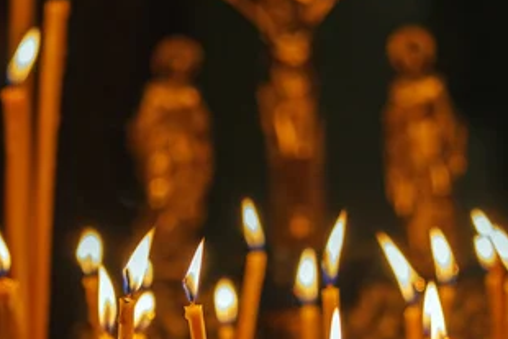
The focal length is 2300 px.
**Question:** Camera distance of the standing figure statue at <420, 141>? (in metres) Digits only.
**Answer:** 1.42

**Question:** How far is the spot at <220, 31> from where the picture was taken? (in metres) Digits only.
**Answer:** 1.57

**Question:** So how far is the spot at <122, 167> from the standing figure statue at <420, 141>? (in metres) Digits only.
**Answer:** 0.22

